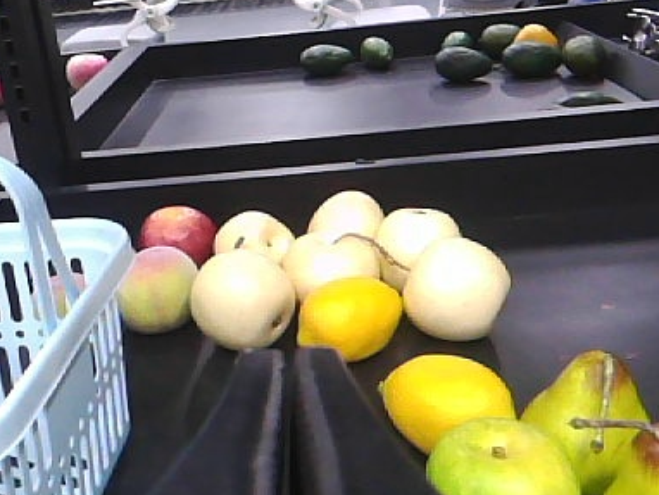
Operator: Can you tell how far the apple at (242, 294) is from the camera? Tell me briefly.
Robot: Estimated at 66.7 cm.
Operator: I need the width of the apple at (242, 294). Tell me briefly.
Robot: Just about 8.4 cm.
